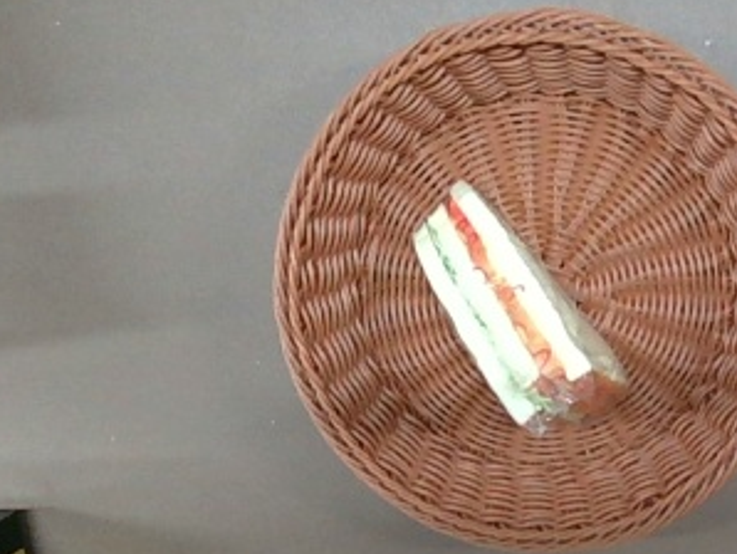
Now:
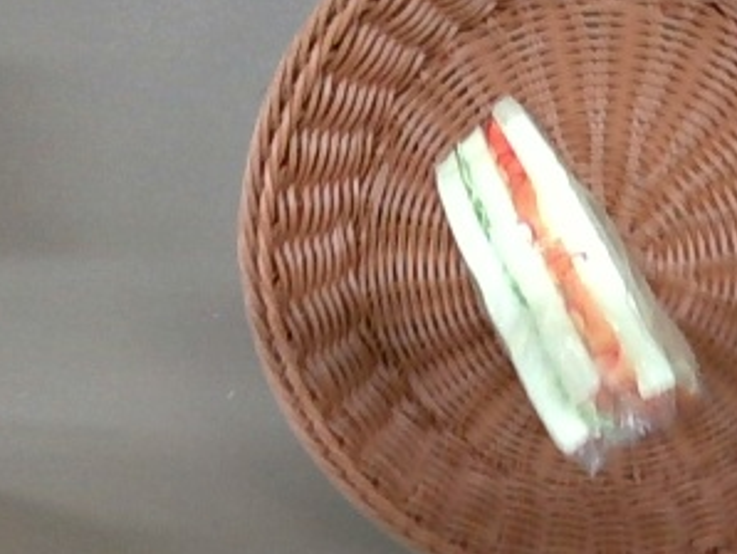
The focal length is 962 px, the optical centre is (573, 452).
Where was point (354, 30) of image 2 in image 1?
[346, 145]
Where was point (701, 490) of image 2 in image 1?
[637, 457]
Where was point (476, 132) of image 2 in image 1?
[439, 207]
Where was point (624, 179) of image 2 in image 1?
[551, 230]
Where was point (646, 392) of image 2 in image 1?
[572, 376]
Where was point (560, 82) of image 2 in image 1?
[497, 165]
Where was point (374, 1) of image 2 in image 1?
[359, 124]
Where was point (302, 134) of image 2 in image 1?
[315, 221]
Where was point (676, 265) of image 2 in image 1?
[597, 290]
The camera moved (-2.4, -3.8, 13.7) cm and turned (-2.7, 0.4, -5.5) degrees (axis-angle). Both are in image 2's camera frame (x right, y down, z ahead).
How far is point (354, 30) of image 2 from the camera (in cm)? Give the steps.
Same point in image 1: (346, 145)
Lens distortion: small
Corrected for the turn = (346, 145) rotated by (2.7, -0.4, 5.5) degrees = (368, 73)
Disparity in y = 73 - 30 = 43 px
Pixels from centre = 73 - 452 = -379 px
Depth = (focal length · move down - pixels from centre · move ahead) / disparity = (962 · (-3.8) - (-379) · 13.7) / 43 = (-3655.6 - (-5192.3)) / 43 = 1536.7 / 43 = 35.7 cm
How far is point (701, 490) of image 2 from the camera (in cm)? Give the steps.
Same point in image 1: (637, 457)
Lens distortion: small
Corrected for the turn = (637, 457) rotated by (2.7, -0.4, 5.5) degrees = (632, 418)
Disparity in y = 418 - 490 = -72 px
Pixels from centre = 418 - 452 = -34 px
Depth = (focal length · move down - pixels from centre · move ahead) / disparity = (962 · (-3.8) - (-34) · 13.7) / (-72) = (-3655.6 - (-465.8)) / (-72) = -3189.8 / (-72) = 44.3 cm
